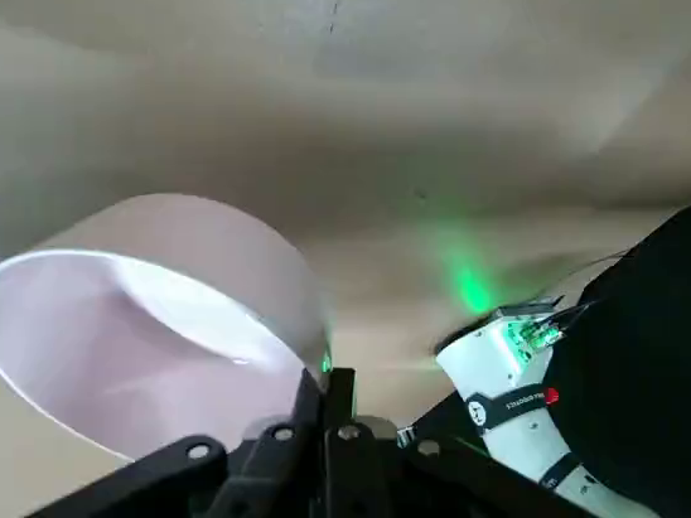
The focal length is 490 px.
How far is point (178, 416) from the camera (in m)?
0.211
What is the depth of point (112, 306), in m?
0.205
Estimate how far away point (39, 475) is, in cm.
63.0
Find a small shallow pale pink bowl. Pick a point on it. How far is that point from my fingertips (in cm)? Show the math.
Where the fingertips would meet: at (331, 388), depth ~ 15.6 cm
Small shallow pale pink bowl: at (159, 323), depth ~ 22.0 cm
Ahead = object depth - fingertip depth = 22.0 - 15.6 = 6.4 cm
Right of the fingertips ~ -8.2 cm
Down from the fingertips ~ -0.7 cm
Distance = sqrt(ahead**2 + right**2 + down**2) = sqrt(6.4**2 + (-8.2)**2 + (-0.7)**2) = 10.4 cm
